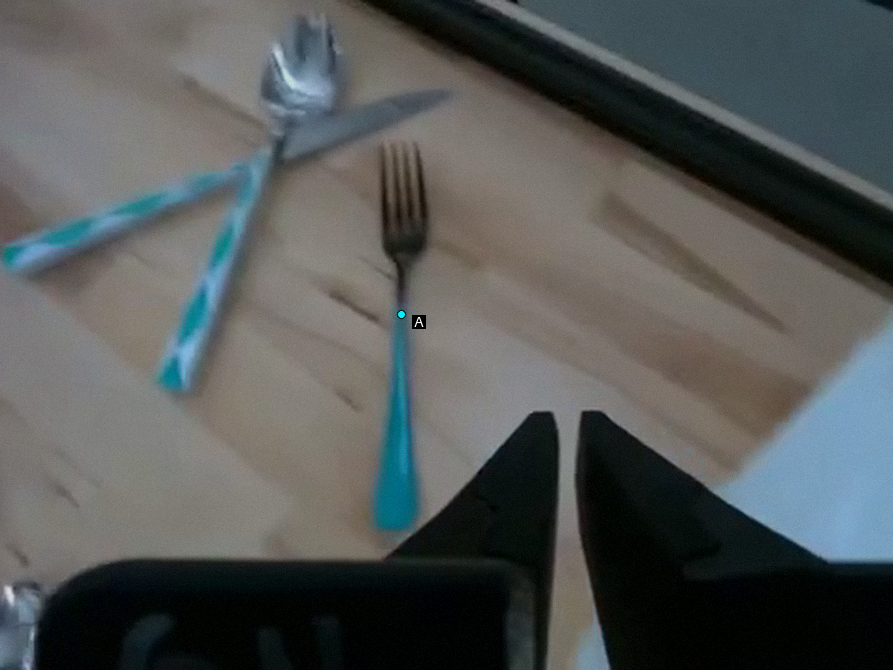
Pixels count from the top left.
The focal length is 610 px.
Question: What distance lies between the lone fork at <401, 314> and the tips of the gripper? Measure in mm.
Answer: approximately 176 millimetres

